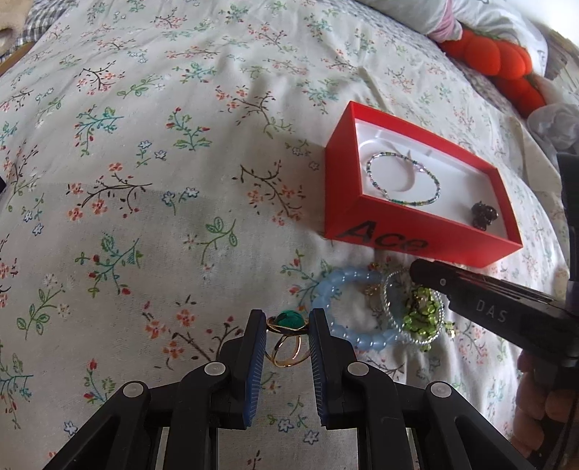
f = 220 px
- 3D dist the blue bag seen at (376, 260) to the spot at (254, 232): blue bag not visible
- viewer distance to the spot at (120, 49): 21.2 centimeters
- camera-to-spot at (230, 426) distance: 6.0 centimeters
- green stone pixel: (290, 321)
